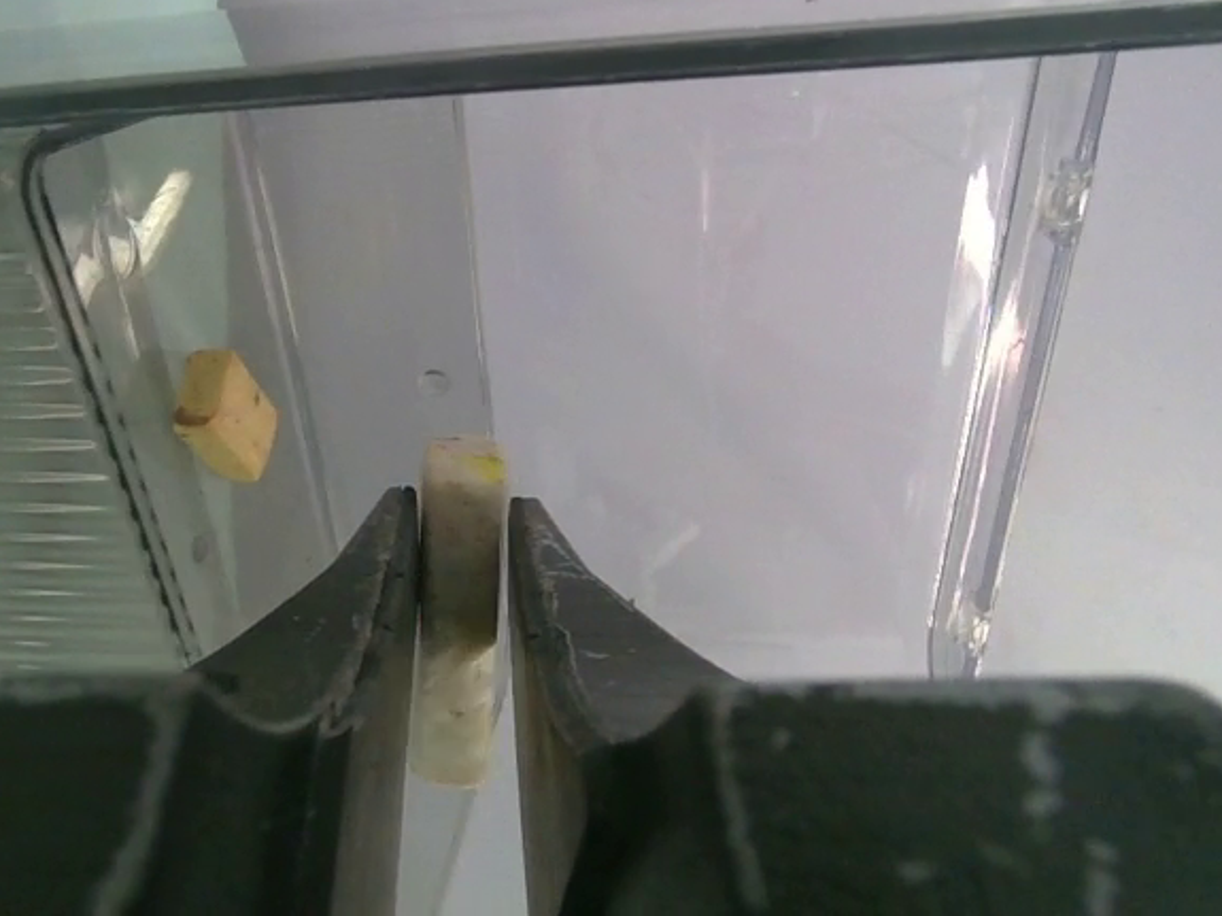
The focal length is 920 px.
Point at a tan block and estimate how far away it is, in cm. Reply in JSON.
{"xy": [228, 413], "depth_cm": 21.7}
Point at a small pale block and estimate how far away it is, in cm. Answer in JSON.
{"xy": [460, 579], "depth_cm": 13.5}
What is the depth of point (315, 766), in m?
0.050
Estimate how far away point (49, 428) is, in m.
0.115
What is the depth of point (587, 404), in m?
0.415
